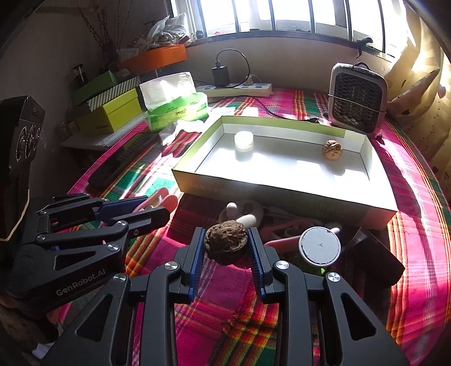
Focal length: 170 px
Question: Would the grey-capped spool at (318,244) be left of centre in a horizontally flipped copy of this image?
Answer: Yes.

Question: If this photo were printed on clear film and viewed from the back, would the grey-capped spool be on the left or right of the dark walnut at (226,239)?
Answer: Left.

